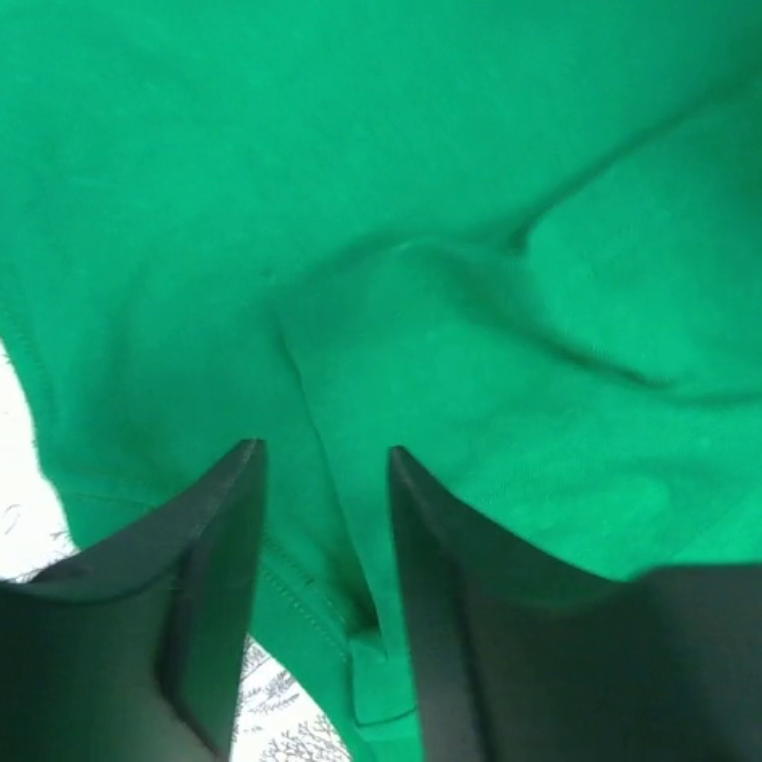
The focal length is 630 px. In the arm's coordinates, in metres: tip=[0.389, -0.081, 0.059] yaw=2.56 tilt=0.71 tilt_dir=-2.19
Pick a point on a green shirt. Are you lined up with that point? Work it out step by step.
Green shirt: pixel (469, 182)
Where the gripper would land if lowered straight down: (319, 417)
Gap right in the image ~ 0.043 m
Gap up in the image ~ 0.068 m
Image right, in the arm's axes = (cos(yaw), sin(yaw)) = (cos(2.56), sin(2.56)) = (-0.836, 0.549)
Image up, in the arm's axes = (-sin(yaw), cos(yaw)) = (-0.549, -0.836)
Move = gap right * image right + gap up * image up = 0.043 * (-0.836, 0.549) + 0.068 * (-0.549, -0.836) = (-0.073, -0.033) m
Target = tip + move = (0.389, -0.081) + (-0.073, -0.033) = (0.316, -0.114) m
Length of the move = sqrt((-0.073)**2 + (-0.033)**2) = 0.080 m
Lined up (within 0.02 m)? 0.080 >= 0.02, so no
